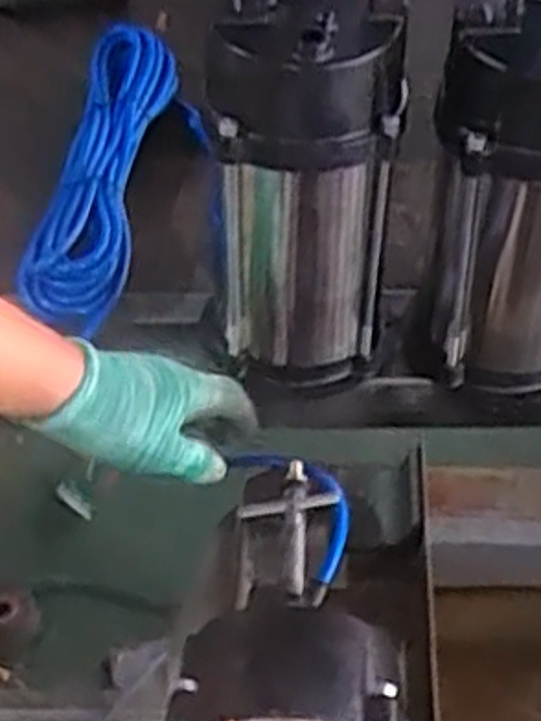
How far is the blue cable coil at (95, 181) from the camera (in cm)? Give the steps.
Edge pixels: (157, 33), (54, 326)
Physical size: about 26.8 cm
Apparent size = sqrt((157 - 54)^2 + (326 - 33)^2) = 311 px
Focal length: about 1070 px
Distance = focal length * physical size / apparent size = 1070 * 26.8 / 311 = 92.2 cm
